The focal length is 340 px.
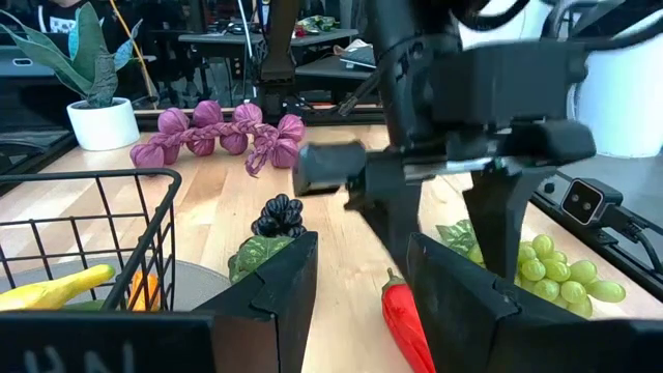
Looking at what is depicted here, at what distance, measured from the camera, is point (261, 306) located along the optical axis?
6.1 cm

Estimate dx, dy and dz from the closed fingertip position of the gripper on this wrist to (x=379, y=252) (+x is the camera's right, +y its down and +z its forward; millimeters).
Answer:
(41, 52, 273)

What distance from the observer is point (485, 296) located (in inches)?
2.54

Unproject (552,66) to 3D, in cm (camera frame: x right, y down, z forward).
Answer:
(10.1, -5.7, 15.4)

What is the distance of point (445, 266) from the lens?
0.08 m

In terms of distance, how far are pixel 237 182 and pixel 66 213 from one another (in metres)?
0.23

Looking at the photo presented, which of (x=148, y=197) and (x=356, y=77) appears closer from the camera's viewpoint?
(x=148, y=197)

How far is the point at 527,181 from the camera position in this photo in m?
0.21

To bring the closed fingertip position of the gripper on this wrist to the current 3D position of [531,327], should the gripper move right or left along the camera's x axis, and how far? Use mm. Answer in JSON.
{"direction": "right", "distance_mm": 19}

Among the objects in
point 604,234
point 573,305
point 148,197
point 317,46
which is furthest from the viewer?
point 317,46

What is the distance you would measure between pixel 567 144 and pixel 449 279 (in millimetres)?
139

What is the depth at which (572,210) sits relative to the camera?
1.408 ft

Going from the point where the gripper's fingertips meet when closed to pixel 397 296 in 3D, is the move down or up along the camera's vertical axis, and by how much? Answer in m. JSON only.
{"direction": "down", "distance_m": 0.073}

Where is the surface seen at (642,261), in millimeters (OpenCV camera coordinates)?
(339, 79, 365)

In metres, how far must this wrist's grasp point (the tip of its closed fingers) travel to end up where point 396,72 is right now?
0.13

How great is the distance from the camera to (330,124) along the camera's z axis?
2.721 ft

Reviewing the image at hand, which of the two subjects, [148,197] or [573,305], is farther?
[148,197]

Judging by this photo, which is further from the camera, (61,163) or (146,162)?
(61,163)

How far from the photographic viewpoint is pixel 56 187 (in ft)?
1.67

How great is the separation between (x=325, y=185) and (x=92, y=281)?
17.0 cm

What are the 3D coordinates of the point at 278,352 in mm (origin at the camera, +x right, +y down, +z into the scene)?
(-10, 30, 61)

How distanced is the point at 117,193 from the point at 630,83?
4105 mm

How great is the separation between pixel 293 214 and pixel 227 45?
121.9cm

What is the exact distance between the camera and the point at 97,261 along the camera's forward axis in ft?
1.17

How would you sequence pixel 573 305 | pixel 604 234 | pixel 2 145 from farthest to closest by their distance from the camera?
pixel 2 145, pixel 604 234, pixel 573 305

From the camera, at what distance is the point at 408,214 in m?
0.21

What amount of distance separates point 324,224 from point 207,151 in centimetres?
31.7
